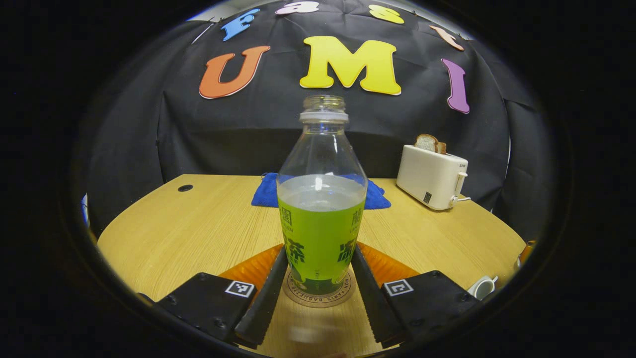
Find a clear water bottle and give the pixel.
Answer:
(322, 219)

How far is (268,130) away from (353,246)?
44.4 cm

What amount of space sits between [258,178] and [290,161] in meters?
0.434

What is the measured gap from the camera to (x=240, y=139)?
1.485ft

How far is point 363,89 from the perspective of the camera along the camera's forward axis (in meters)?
0.391

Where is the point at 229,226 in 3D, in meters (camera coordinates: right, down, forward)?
(-0.155, 0.087, 0.239)

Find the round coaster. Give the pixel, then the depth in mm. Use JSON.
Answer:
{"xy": [318, 298], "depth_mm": 125}

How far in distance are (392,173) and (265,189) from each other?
41.1 centimetres

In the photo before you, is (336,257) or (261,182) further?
(261,182)

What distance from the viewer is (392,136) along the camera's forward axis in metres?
0.443

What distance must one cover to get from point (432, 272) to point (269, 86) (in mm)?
574

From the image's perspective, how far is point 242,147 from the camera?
1.529 ft

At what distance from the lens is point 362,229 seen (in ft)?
0.840

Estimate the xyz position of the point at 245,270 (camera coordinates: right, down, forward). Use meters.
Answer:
(-0.053, 0.073, 0.091)

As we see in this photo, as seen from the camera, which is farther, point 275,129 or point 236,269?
point 275,129

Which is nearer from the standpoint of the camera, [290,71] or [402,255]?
[402,255]

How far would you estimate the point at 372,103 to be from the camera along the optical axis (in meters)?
0.406

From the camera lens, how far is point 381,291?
0.064 meters

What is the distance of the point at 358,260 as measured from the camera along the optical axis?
0.364 ft
